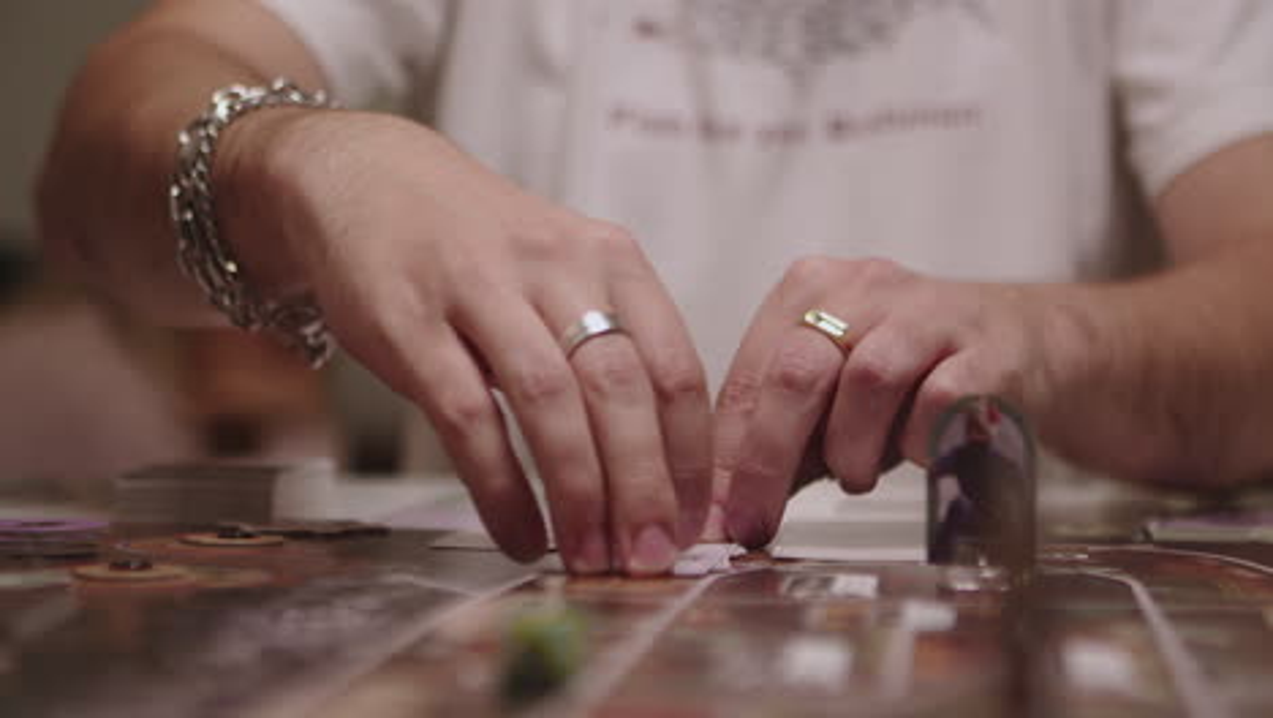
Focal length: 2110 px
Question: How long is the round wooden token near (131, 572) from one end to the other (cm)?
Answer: 2.4

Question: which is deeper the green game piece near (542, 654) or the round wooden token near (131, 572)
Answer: round wooden token

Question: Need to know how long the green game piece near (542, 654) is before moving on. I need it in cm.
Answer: 1.8

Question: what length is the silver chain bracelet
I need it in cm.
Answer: 7.3

